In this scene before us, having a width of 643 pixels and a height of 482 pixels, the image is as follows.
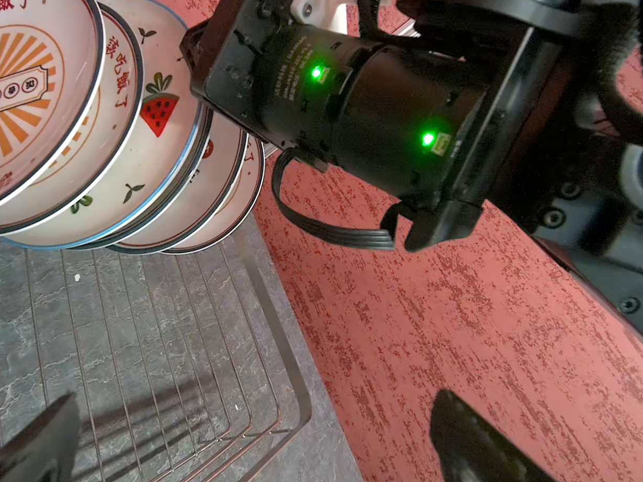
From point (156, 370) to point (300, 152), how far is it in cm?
27.4

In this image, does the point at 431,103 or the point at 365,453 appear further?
the point at 365,453

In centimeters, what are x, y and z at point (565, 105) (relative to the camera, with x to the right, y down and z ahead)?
(8.1, -4.4, 13.4)

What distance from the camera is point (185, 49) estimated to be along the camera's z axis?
215mm

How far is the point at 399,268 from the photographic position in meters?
0.728

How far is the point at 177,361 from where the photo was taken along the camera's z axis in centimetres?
37.0

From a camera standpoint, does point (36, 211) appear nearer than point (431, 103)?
No

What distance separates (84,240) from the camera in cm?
21.9

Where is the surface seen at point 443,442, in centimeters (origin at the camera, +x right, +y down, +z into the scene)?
(2.9, 4.7, 10.1)

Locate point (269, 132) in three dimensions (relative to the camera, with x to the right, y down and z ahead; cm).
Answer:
(-2.9, -5.6, 18.9)

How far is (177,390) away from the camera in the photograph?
347 mm

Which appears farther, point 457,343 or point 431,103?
point 457,343

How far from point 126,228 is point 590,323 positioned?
678 mm

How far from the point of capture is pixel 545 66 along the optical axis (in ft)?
0.425

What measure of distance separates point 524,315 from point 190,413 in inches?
21.59

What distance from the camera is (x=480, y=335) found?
678mm

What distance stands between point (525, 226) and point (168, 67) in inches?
9.85

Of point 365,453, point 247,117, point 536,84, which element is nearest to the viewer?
point 536,84

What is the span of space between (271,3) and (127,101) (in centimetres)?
11.8

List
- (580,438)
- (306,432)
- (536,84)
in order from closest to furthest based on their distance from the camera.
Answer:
(536,84) < (306,432) < (580,438)

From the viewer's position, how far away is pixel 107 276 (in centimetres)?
33.0

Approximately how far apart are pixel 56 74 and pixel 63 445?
0.209m

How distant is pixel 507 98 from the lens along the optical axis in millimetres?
129
